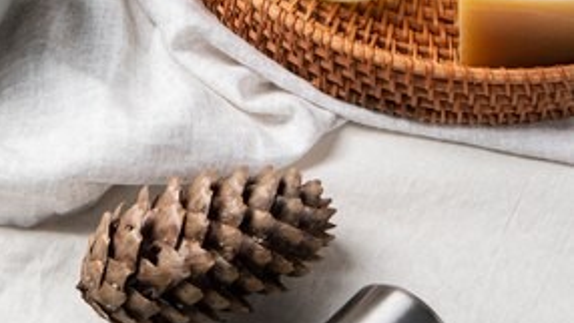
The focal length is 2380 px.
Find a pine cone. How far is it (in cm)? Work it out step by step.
Location: (203, 247)
Endpoints: (81, 293), (328, 203)
Apparent size = √((328 − 81)² + (293 − 203)²) = 263 px
Real size ≈ 9.2 cm
Depth = focal length × real size ÷ apparent size = 2380 × 9.2 ÷ 263 = 83.3 cm
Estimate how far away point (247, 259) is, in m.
0.84
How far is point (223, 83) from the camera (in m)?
0.93
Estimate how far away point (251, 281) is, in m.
0.84
